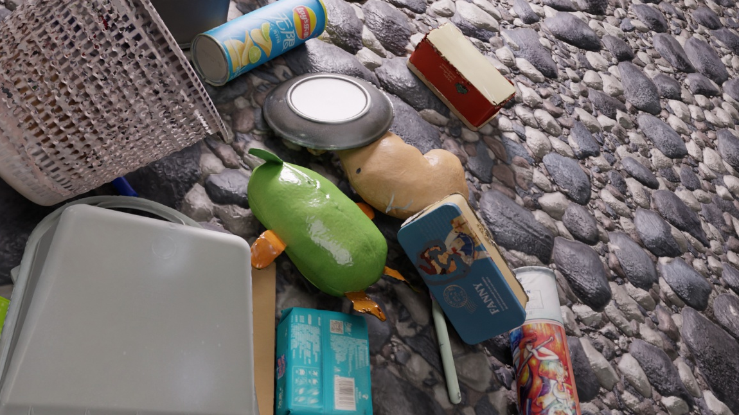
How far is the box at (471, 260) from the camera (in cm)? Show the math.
Edge pixels: (427, 206), (507, 332)
True size ≈ 18.0 cm
Apparent size = √((507 − 427)² + (332 − 206)²) = 149 px
Focal length ≈ 590 px
Depth = focal length × true size ÷ apparent size = 590 × 18.0 ÷ 149 = 71.3 cm
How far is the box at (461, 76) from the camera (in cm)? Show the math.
Edge pixels: (423, 37), (497, 112)
True size ≈ 17.1 cm
Apparent size = √((497 − 423)² + (112 − 37)²) = 105 px
Depth = focal length × true size ÷ apparent size = 590 × 17.1 ÷ 105 = 96.1 cm
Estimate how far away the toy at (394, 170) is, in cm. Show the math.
Edge pixels: (352, 189), (456, 155)
True size ≈ 14.4 cm
Apparent size = √((456 − 352)² + (189 − 155)²) = 109 px
Depth = focal length × true size ÷ apparent size = 590 × 14.4 ÷ 109 = 77.9 cm
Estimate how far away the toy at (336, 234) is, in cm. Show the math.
Edge pixels: (251, 148), (384, 320)
True size ≈ 24.9 cm
Apparent size = √((384 − 251)² + (320 − 148)²) = 217 px
Depth = focal length × true size ÷ apparent size = 590 × 24.9 ÷ 217 = 67.7 cm
